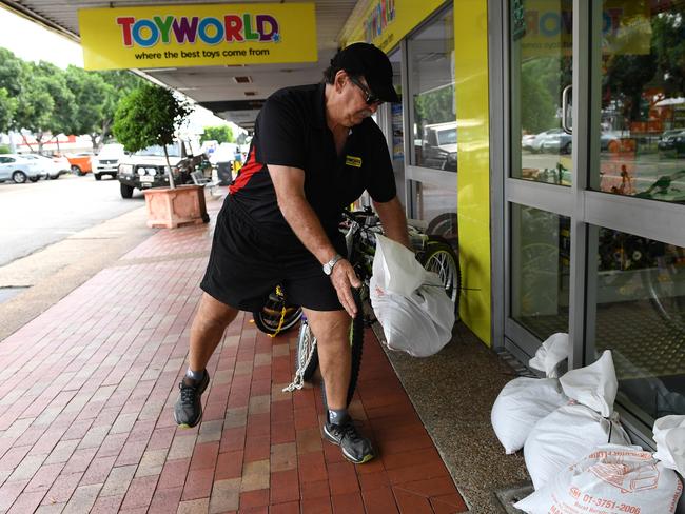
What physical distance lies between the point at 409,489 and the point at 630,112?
2.75 m

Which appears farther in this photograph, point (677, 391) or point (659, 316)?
point (659, 316)

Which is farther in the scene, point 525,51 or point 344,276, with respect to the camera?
point 525,51

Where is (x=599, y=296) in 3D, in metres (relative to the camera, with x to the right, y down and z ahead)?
(1.33, 0.20, 3.24)

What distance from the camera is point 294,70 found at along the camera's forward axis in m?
12.1

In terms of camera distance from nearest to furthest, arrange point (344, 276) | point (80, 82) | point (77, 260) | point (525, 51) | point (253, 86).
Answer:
point (344, 276) → point (525, 51) → point (77, 260) → point (253, 86) → point (80, 82)

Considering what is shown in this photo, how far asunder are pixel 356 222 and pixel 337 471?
2.26m

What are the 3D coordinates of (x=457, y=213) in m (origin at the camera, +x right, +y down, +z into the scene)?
(0.87, -0.33, 4.71)

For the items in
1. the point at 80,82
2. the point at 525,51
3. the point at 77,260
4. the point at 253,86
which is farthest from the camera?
the point at 80,82

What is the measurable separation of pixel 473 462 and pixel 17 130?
156 feet

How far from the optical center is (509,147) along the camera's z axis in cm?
382

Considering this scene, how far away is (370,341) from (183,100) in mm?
9167

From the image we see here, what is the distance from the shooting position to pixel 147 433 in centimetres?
340

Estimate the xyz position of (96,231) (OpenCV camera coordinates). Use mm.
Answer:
(-5048, -530, 12852)

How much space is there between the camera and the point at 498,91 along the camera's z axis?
3779mm

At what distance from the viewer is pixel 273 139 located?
263 centimetres

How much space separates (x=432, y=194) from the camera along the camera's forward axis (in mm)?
5867

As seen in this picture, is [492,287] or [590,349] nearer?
[590,349]

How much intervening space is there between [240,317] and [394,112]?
3.46m

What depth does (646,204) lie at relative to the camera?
2510 millimetres

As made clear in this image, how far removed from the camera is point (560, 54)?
371 cm

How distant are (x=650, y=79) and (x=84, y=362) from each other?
14.3 ft

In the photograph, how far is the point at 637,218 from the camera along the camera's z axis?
257 centimetres
